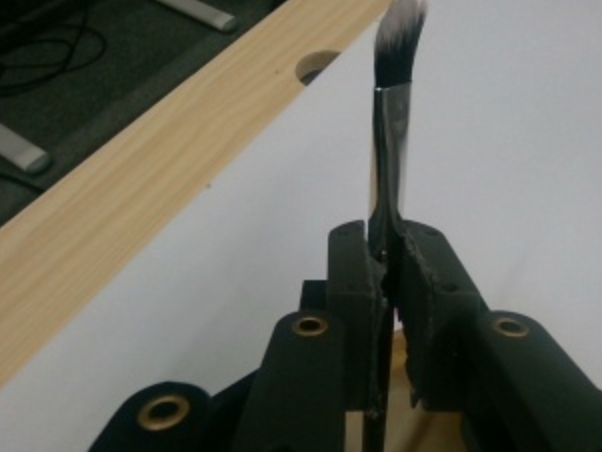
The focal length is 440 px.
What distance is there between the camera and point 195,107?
1.103 ft

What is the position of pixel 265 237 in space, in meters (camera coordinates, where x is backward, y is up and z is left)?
(-0.246, -0.006, 0.019)

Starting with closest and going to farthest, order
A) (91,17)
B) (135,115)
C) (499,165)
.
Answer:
(499,165)
(135,115)
(91,17)

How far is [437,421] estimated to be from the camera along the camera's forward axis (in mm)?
186

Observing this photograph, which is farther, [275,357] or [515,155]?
[515,155]

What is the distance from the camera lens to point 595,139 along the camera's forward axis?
0.877 feet

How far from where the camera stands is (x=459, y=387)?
77 mm

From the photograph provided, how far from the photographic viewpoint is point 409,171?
0.863 feet

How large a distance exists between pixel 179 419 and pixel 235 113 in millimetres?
293

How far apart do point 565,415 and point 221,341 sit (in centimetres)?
18.1

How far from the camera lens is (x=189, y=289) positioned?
231 millimetres

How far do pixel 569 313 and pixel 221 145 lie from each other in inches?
9.49

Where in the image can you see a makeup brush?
[393, 111]

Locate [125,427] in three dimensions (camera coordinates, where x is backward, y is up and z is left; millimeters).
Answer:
(-58, -26, 23)

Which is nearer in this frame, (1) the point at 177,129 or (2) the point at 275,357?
(2) the point at 275,357

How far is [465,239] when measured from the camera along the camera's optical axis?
234mm

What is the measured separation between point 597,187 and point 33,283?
1.111 ft

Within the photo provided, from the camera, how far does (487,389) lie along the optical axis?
6.3 cm
